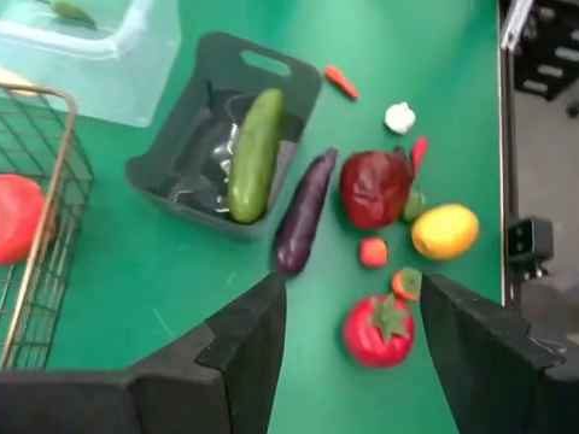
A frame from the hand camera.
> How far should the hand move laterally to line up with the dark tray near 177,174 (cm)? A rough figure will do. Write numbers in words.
left seventeen centimetres
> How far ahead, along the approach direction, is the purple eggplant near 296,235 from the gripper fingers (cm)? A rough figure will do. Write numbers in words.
twenty-seven centimetres
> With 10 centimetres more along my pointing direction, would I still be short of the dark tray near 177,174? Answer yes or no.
yes
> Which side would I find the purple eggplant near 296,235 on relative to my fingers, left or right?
left
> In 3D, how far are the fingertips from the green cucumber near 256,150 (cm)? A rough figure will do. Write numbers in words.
thirty-three centimetres
